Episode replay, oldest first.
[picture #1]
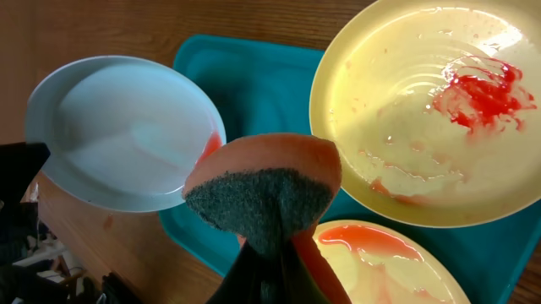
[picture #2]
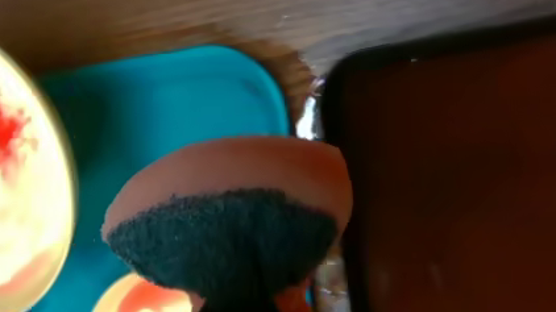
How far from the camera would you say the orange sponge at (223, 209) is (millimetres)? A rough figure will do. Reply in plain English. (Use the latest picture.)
Somewhere near 78 mm.
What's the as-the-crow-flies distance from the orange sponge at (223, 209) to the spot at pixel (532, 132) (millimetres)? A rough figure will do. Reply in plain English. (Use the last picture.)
They're about 214 mm apart.
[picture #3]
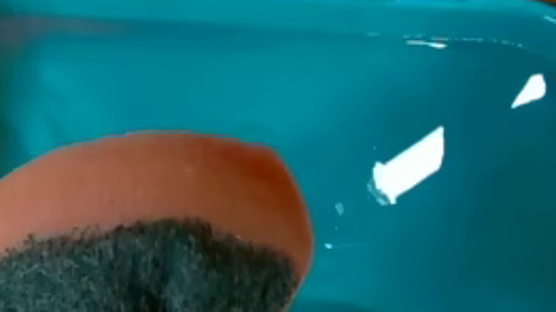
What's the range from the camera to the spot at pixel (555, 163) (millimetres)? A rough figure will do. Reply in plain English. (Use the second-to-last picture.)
I'd estimate 237 mm.
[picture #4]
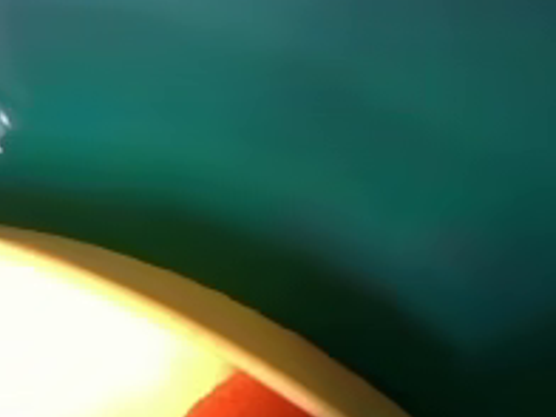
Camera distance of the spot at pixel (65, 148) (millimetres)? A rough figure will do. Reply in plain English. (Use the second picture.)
Roughly 213 mm.
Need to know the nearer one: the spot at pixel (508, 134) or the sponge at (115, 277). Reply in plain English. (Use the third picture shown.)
The sponge at (115, 277).
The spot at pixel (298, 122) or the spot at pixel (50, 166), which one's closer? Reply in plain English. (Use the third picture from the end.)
The spot at pixel (50, 166), it seems.
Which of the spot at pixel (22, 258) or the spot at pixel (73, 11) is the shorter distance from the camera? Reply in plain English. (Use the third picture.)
the spot at pixel (22, 258)
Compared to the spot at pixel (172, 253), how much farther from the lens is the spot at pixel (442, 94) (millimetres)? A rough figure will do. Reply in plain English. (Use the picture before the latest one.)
Depth difference is 181 mm.
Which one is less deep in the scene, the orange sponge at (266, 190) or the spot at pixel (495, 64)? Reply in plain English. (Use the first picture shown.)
It looks like the orange sponge at (266, 190) is nearer.
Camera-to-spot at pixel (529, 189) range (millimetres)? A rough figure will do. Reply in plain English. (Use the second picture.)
The camera is 242 mm from the spot at pixel (529, 189).
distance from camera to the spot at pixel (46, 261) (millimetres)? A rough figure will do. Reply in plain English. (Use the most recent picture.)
The depth is 109 mm.
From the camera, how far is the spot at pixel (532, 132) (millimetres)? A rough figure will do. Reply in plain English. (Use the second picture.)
Around 236 mm.
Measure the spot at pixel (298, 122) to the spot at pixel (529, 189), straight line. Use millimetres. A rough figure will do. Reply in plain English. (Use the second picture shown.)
Best guess: 130 mm.
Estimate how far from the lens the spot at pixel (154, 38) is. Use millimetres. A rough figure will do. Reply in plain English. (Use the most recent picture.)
Roughly 100 mm from the viewpoint.
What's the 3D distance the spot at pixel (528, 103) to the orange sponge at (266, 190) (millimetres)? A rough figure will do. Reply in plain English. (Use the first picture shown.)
Roughly 211 mm.
